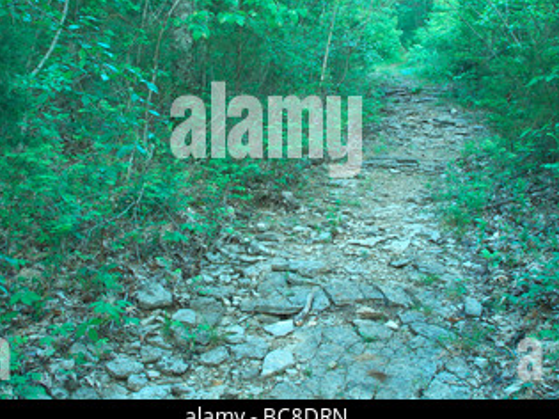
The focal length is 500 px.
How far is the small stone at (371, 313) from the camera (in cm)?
414.5
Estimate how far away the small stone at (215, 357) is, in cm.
358.0
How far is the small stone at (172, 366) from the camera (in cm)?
344.2
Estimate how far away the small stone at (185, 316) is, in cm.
397.9
